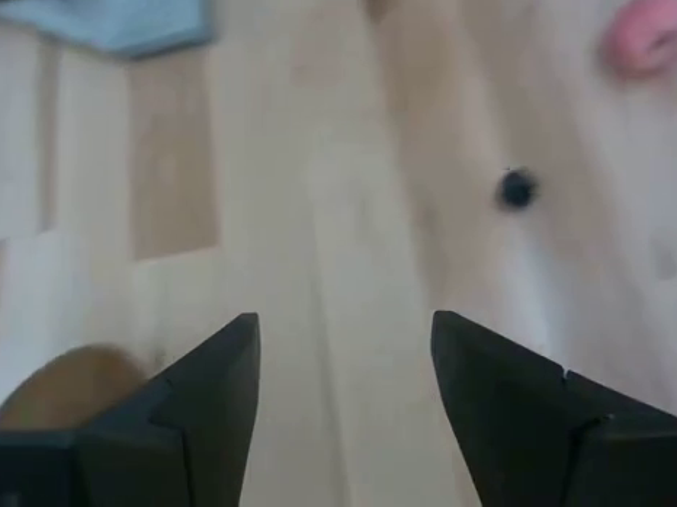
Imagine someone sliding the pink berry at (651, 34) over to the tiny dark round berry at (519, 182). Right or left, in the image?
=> left
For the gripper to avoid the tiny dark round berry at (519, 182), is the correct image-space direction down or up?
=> down
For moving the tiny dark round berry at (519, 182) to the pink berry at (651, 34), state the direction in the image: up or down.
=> up
